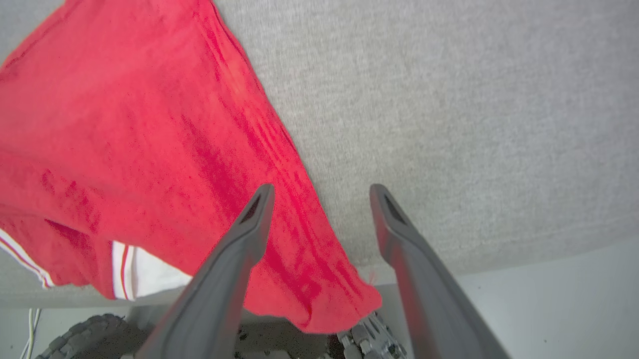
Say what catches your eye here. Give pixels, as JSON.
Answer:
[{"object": "tyre", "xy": [89, 334]}]

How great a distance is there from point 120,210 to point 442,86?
0.230 meters

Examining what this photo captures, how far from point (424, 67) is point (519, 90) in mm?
61

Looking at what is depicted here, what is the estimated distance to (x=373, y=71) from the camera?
0.513 ft

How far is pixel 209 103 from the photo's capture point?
166 millimetres

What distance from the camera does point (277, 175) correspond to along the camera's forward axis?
159 mm

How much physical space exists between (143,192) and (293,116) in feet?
0.375

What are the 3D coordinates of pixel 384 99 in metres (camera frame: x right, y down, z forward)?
(0.042, -0.049, 0.155)

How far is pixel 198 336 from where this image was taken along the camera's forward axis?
2.11 inches

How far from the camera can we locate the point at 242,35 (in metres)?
0.167

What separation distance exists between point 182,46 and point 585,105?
27.0cm

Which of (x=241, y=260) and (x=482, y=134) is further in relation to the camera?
(x=482, y=134)

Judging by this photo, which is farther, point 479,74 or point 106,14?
point 106,14

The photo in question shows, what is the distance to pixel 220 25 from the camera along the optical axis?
165mm

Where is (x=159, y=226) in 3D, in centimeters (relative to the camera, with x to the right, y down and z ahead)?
(-10.5, 3.4, 15.9)

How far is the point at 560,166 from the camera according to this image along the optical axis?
0.483ft

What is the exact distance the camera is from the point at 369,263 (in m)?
0.159
